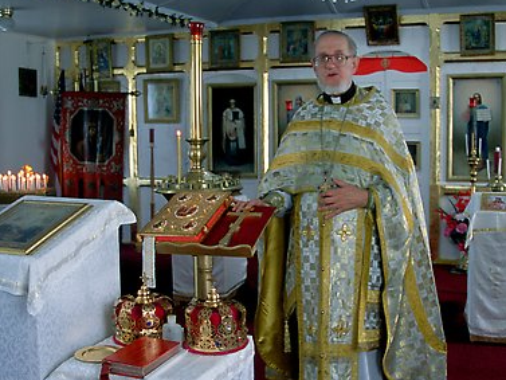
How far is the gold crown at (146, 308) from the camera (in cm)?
253.5
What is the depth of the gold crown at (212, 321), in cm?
236.7
